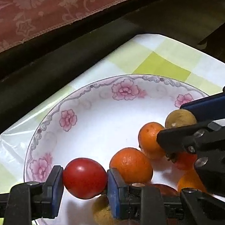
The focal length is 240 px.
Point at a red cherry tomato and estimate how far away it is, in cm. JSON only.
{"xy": [84, 178], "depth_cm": 14.0}
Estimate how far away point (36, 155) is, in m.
0.188
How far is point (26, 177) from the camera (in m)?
0.172
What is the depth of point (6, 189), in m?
0.197
